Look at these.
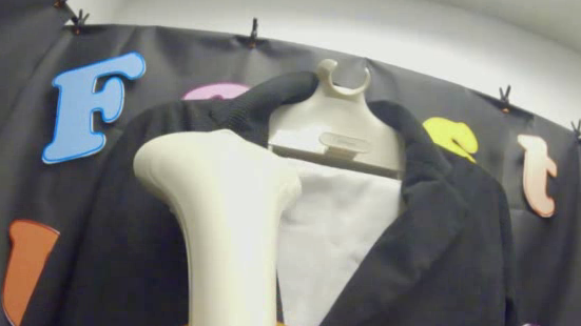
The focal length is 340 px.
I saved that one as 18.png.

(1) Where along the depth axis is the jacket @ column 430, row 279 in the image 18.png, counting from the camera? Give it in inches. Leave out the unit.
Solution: 9.0
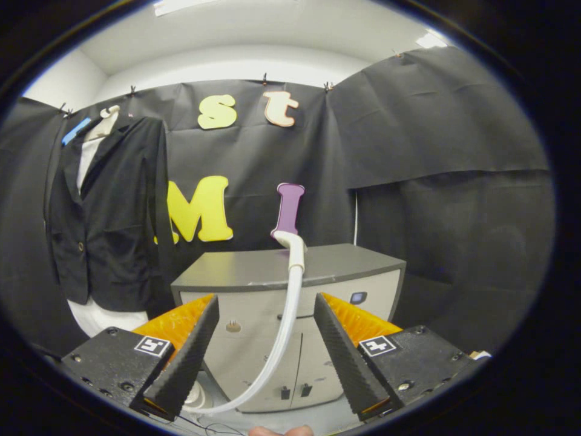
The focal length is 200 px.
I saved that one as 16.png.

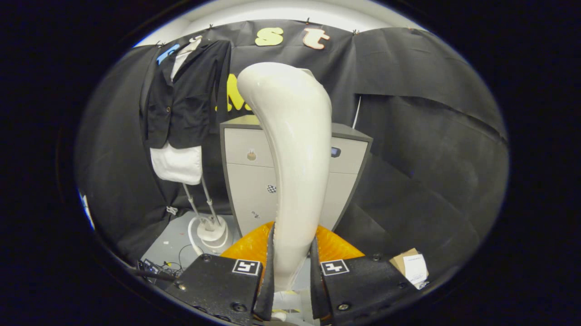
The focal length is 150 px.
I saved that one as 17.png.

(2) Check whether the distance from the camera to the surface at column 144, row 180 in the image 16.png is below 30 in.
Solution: Yep.
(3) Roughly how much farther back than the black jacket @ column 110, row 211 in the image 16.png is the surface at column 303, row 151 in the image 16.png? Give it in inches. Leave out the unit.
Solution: 24.1
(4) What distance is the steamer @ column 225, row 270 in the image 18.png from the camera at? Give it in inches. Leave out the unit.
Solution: 4.4
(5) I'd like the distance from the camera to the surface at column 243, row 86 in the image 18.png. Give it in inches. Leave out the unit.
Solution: 33.2
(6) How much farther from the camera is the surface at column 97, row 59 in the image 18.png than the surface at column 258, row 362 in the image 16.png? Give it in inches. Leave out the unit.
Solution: 19.3
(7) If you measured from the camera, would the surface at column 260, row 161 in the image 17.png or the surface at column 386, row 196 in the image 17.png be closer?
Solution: surface at column 260, row 161 in the image 17.png
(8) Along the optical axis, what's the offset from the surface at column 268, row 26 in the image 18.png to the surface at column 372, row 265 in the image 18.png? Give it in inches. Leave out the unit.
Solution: -51.0
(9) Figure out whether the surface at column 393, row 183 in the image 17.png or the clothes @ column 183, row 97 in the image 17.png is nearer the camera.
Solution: clothes @ column 183, row 97 in the image 17.png
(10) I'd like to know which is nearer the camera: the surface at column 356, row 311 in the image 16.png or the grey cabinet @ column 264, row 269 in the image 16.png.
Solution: surface at column 356, row 311 in the image 16.png
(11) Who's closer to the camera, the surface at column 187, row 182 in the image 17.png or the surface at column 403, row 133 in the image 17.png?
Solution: surface at column 187, row 182 in the image 17.png
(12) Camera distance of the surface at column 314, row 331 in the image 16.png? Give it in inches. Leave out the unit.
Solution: 14.5
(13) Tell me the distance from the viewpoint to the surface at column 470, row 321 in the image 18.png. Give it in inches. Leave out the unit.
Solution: 8.6
